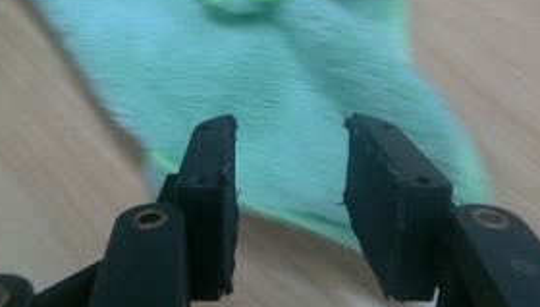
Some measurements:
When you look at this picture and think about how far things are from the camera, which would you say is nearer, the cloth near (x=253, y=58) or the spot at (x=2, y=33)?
the cloth near (x=253, y=58)
